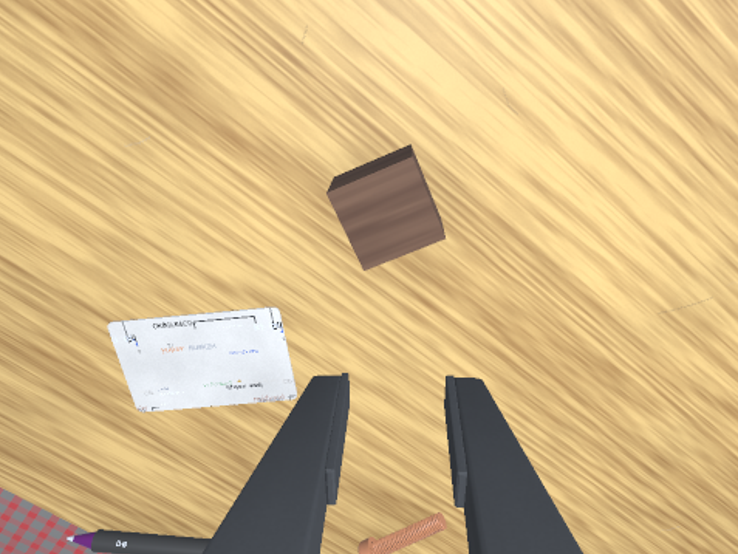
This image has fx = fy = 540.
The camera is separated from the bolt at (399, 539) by 31cm.
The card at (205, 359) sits 28cm from the camera.
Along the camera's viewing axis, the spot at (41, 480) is 32cm out.
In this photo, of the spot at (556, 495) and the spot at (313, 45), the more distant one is the spot at (556, 495).
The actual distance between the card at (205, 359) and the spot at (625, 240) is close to 21cm.
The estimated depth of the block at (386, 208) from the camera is 21cm.
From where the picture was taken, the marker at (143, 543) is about 32cm away.
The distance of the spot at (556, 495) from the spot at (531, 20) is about 25cm.
